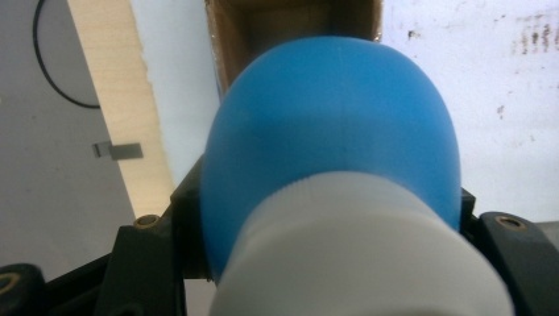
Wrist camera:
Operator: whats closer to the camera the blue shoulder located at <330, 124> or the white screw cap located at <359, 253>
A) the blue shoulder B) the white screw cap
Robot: B)
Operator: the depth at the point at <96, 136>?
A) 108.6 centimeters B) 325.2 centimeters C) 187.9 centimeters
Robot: A)
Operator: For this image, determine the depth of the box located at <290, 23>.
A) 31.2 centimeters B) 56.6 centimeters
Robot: A)
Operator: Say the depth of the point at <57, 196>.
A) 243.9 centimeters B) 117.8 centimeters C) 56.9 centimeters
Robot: B)
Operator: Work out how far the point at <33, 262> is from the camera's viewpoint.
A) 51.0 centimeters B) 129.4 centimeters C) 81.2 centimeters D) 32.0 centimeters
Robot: B)
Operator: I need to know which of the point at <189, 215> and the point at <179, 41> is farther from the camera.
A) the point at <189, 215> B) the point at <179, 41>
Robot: B)
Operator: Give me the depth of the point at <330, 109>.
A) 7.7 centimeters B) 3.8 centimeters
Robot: A)
